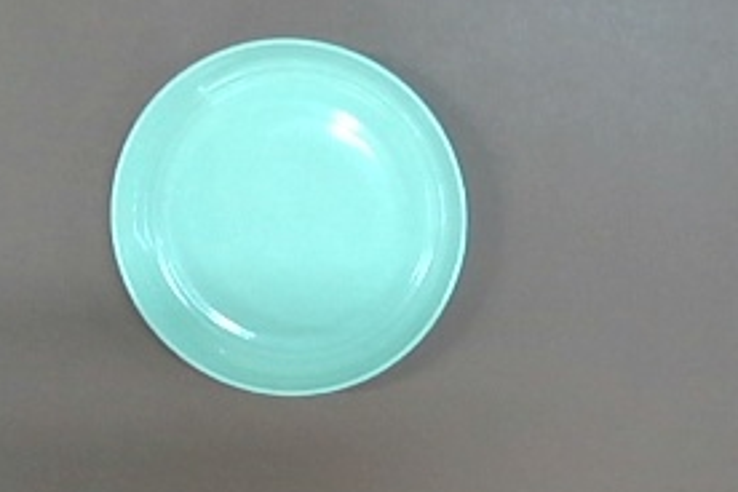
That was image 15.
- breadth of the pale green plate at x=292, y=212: 200 millimeters
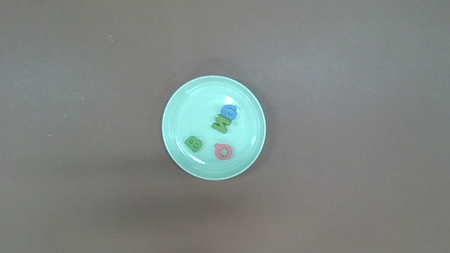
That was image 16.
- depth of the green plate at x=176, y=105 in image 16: 581 millimeters
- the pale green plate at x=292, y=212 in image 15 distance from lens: 597 millimeters
